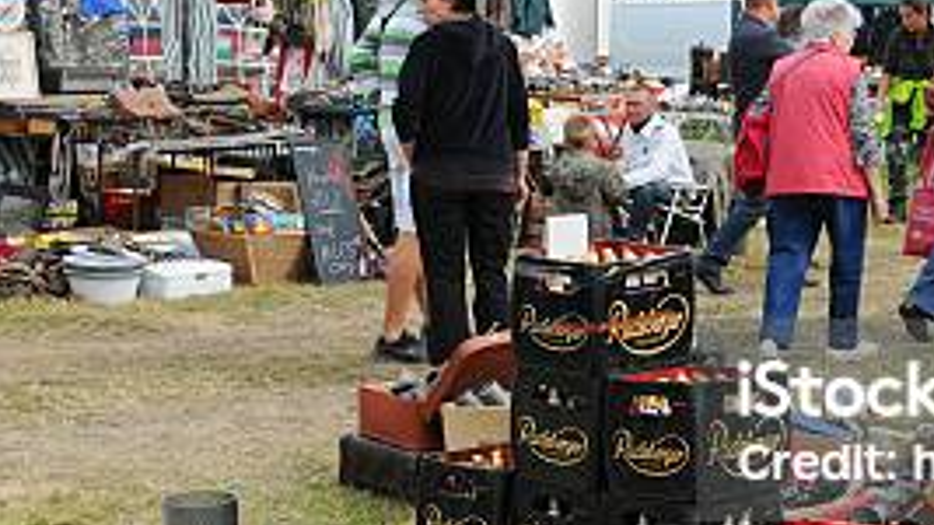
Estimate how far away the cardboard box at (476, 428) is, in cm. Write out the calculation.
Edges: (441, 425), (511, 425)
True size ≈ 18.3 cm
Apparent size = 511 − 441 = 70 px
Focal length ≈ 2080 px
Depth = focal length × true size / apparent size = 2080 × 18.3 / 70 = 543.8 cm
